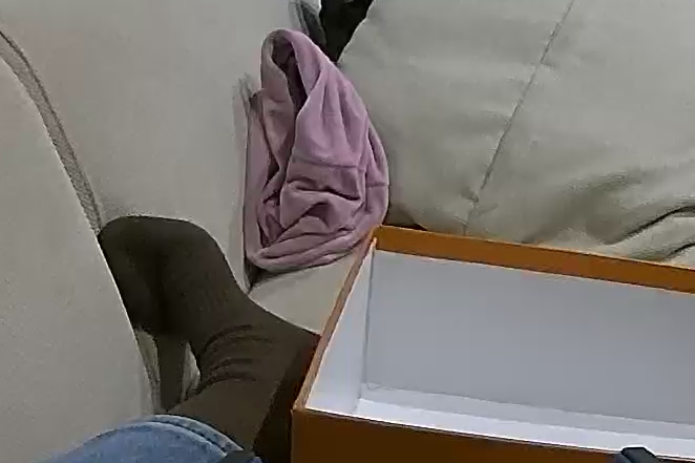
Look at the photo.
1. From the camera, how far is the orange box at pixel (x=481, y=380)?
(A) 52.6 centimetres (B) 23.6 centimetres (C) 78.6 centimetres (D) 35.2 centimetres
A
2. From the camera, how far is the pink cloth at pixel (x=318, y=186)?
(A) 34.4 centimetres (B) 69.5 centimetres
B
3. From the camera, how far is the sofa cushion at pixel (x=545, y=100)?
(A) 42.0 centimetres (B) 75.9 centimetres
B
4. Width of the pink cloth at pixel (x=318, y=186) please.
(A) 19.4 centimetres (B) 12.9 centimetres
B
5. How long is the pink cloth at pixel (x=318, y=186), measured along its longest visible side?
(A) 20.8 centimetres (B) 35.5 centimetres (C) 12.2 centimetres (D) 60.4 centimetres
A
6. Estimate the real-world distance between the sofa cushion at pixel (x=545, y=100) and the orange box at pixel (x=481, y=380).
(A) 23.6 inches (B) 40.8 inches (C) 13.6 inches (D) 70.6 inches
C
